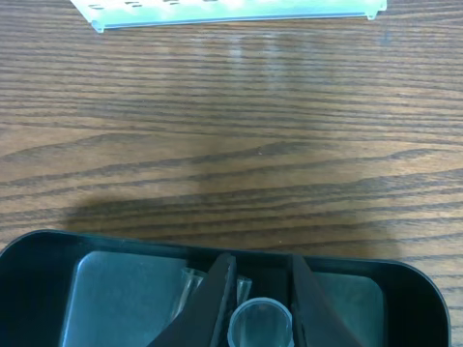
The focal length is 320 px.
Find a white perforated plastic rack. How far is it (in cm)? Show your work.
Position in the image: (130, 15)
Edges: (83, 16), (375, 16)
Apparent size = 375 - 83 = 292 px
Real size ≈ 18.0 cm
Depth = focal length × real size / apparent size = 320 × 18.0 / 292 = 19.7 cm
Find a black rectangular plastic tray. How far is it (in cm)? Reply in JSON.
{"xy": [79, 291], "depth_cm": 16.8}
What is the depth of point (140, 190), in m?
0.179
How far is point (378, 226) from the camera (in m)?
0.170
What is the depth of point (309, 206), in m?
0.174
